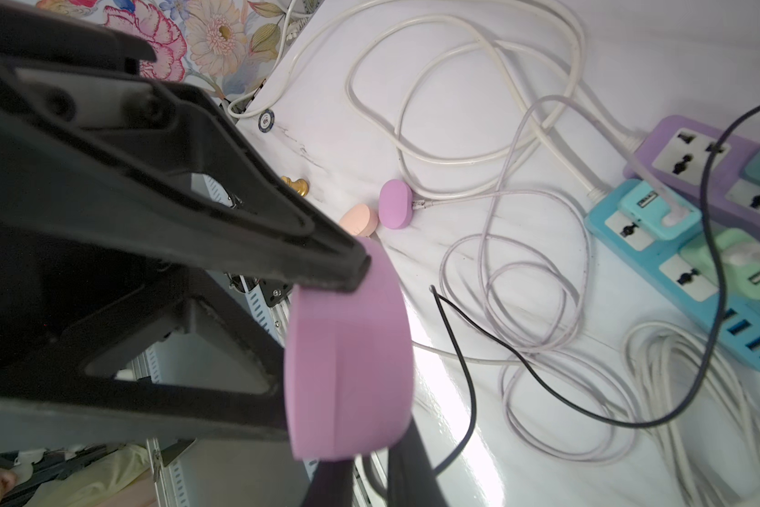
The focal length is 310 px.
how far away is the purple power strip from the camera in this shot 245 mm.
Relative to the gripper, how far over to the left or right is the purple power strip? 246 mm to the right.
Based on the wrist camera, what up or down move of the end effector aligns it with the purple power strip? 42 mm up.
